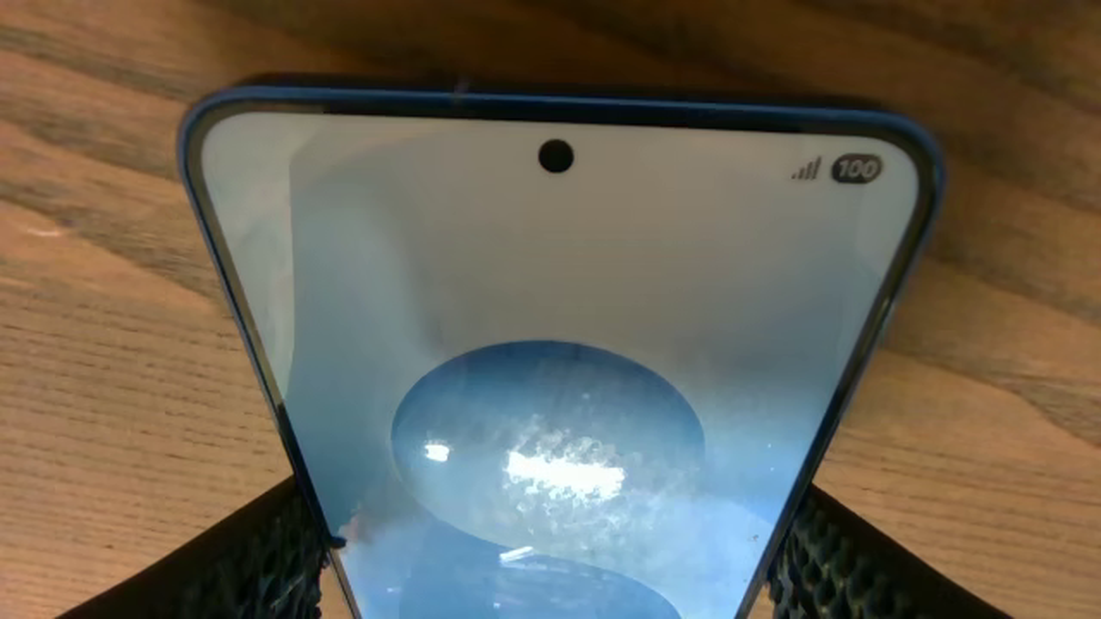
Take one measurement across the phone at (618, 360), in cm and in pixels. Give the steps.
Physical size ~ 8.2 cm
Edges: (248, 348), (860, 368)
Size in pixels = sqrt((860 - 248)**2 + (368 - 348)**2) = 612 px
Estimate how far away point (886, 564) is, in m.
0.064
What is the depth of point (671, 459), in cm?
8.0
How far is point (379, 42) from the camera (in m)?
0.067
